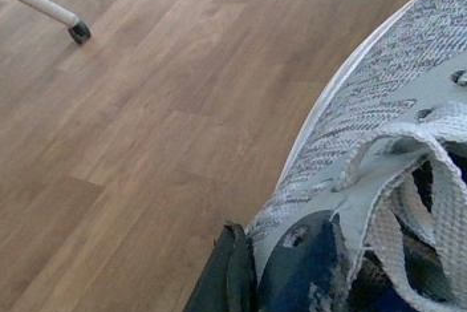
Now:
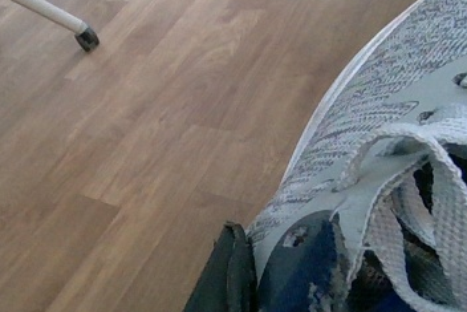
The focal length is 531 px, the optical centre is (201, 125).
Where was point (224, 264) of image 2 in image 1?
on the gripper
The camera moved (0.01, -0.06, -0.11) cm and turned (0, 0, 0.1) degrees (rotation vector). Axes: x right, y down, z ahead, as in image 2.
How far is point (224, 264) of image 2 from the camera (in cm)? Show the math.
In image 1: it moves with the camera, so can't triangulate
Depth ≈ 8.3 cm
